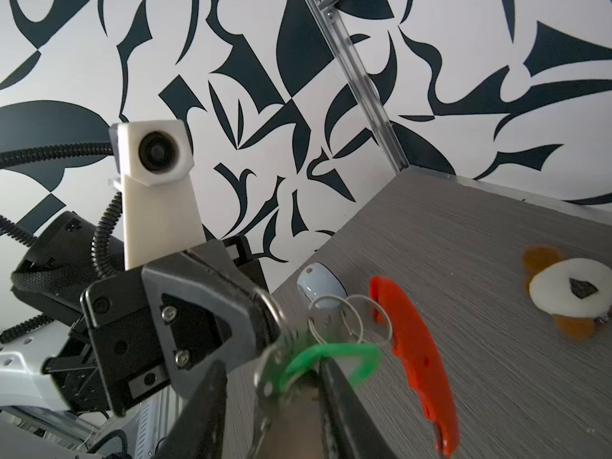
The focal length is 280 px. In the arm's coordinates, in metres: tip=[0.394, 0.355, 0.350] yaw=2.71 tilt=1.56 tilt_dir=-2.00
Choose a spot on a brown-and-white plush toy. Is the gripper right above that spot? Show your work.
Brown-and-white plush toy: pixel (574, 289)
Going straight down, the gripper lands at: (270, 370)
Error right in the picture ≈ 0.200 m
Error up in the picture ≈ 0.168 m
Picture right, in the arm's axes = (cos(yaw), sin(yaw)) = (cos(2.71), sin(2.71)) = (-0.908, 0.418)
Picture up, in the arm's axes = (-sin(yaw), cos(yaw)) = (-0.418, -0.908)
Move = error right · picture right + error up · picture up = 0.200 · (-0.908, 0.418) + 0.168 · (-0.418, -0.908) = (-0.252, -0.069) m
Target = tip + move = (0.394, 0.355) + (-0.252, -0.069) = (0.142, 0.286) m
Distance to move = √((-0.252)² + (-0.069)²) = 0.261 m
Lined up (within 0.02 m)? 0.261 ≥ 0.02, so no
